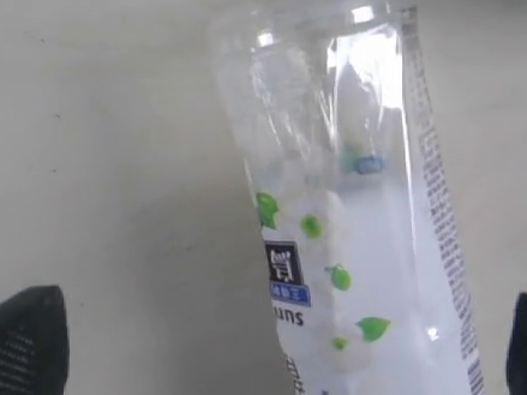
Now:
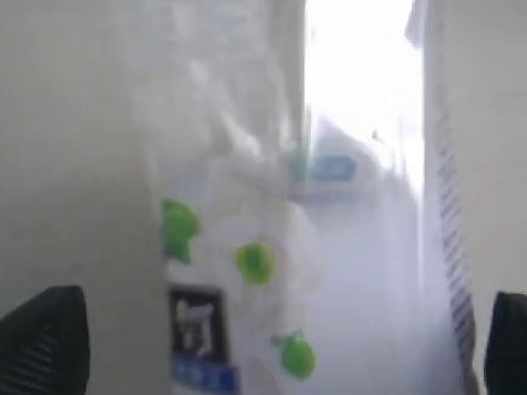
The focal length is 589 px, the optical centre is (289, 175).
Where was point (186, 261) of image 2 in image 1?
[273, 227]
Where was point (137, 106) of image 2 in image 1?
[232, 140]
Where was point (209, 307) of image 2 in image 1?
[288, 253]
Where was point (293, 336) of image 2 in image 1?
[336, 266]
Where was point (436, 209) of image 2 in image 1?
[423, 190]
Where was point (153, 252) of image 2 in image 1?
[248, 236]
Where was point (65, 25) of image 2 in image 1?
[183, 92]
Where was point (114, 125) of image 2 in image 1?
[218, 153]
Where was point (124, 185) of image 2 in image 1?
[226, 192]
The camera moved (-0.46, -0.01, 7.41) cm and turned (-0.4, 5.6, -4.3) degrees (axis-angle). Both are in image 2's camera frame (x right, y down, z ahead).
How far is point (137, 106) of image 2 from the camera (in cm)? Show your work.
Match in image 1: (232, 140)
Lens distortion: small
With the camera's turn undone = (232, 140) rotated by (0.4, -5.6, 4.3) degrees = (176, 129)
Shift in x = 176 - 137 = 39 px
Pixels from centre = 176 - 289 = -113 px
Depth = (focal length * move right - pixels from centre * move ahead) / shift = (589 * (-0.46) - (-113) * 7.41) / 39 = (-270.94 - (-837.33)) / 39 = 566.39 / 39 = 14.5 cm
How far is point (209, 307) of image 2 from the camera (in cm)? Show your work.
Match in image 1: (288, 253)
Lens distortion: small
With the camera's turn undone = (288, 253) rotated by (0.4, -5.6, 4.3) degrees = (225, 247)
Shift in y = 247 - 307 = -60 px
Pixels from centre = 247 - 175 = 72 px
Depth = (focal length * move down - pixels from centre * move ahead) / shift = (589 * (-0.01) - 72 * 7.41) / (-60) = (-5.89 - 533.52) / (-60) = -539.41 / (-60) = 9.0 cm
